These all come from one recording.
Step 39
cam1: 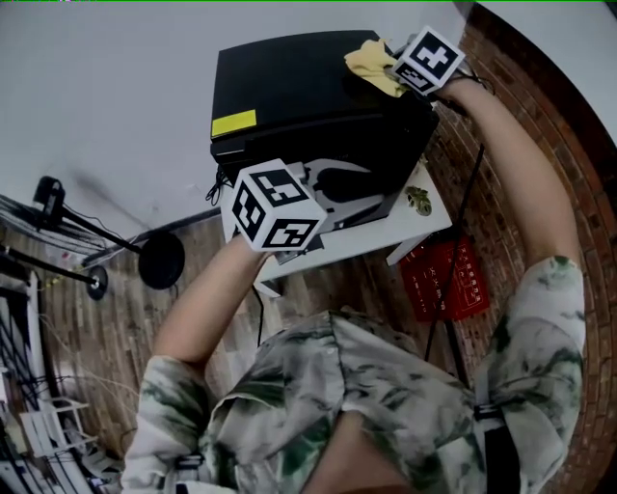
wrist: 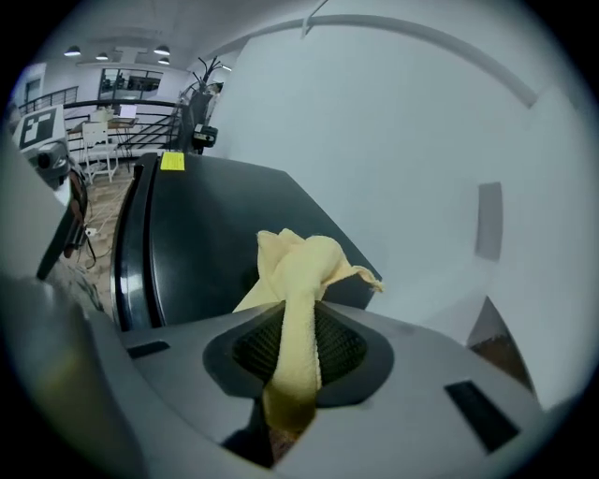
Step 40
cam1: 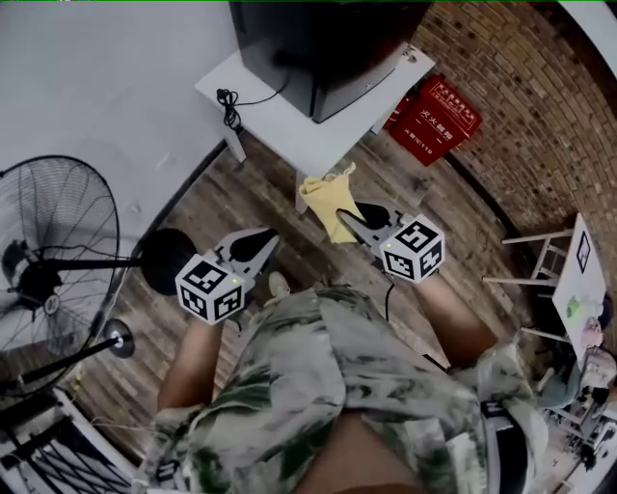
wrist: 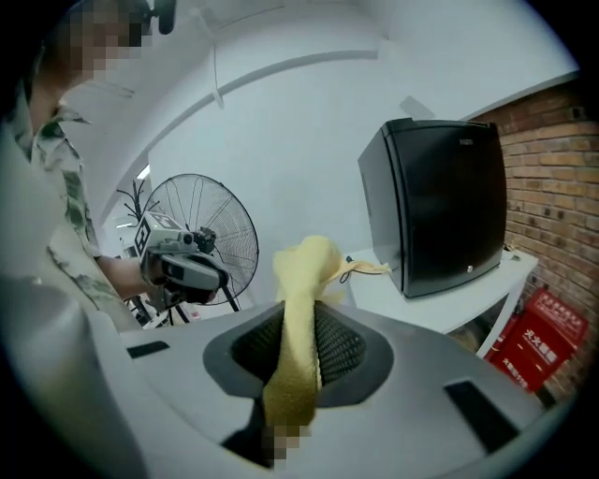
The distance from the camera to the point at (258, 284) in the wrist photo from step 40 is 106.4 cm.
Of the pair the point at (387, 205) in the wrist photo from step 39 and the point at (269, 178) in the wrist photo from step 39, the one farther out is the point at (387, 205) in the wrist photo from step 39.
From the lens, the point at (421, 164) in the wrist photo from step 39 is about 38.1 cm away.
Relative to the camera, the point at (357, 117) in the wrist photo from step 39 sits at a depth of 46.7 cm.
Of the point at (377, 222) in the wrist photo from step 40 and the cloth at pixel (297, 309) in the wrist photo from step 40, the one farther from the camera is the point at (377, 222) in the wrist photo from step 40.
